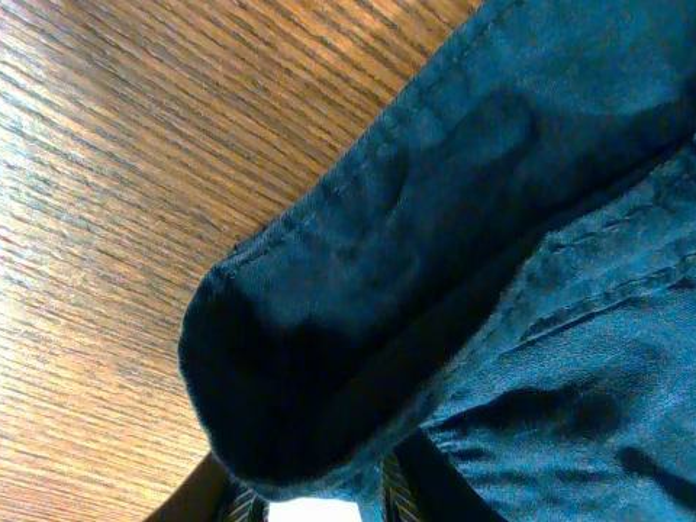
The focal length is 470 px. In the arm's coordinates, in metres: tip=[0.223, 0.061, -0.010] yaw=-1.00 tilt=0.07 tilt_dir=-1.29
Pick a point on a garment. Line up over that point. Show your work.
Garment: at (512, 295)
Where the gripper would land: (324, 414)
Error right in the image ≈ 0.032 m
Error up in the image ≈ 0.030 m
Image right, in the arm's axes = (cos(yaw), sin(yaw)) = (cos(-1.00), sin(-1.00)) = (0.540, -0.841)
Image up, in the arm's axes = (-sin(yaw), cos(yaw)) = (0.841, 0.540)
Move = error right × image right + error up × image up = 0.032 × (0.540, -0.841) + 0.030 × (0.841, 0.540) = (0.043, -0.011) m
Goal = tip + move = (0.223, 0.061) + (0.043, -0.011) = (0.266, 0.050) m
Length of the move = √(0.043² + (-0.011)²) = 0.044 m
Lined up before moving (within 0.02 m)? 0.044 ≥ 0.02, so no
